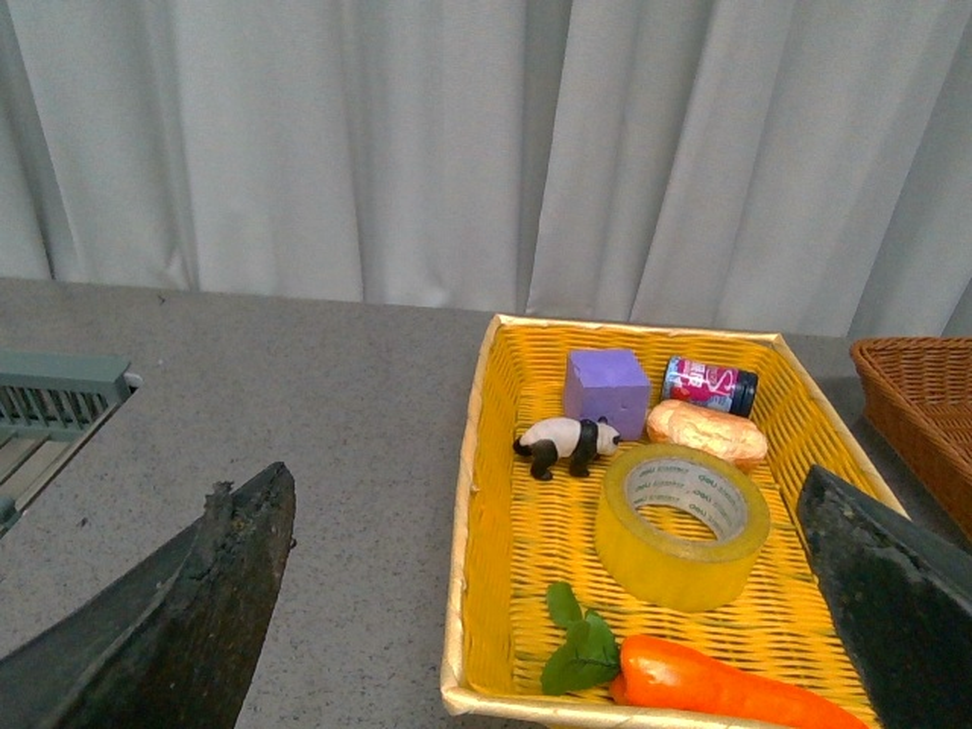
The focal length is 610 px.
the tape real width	10 cm
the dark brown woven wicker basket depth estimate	59 cm
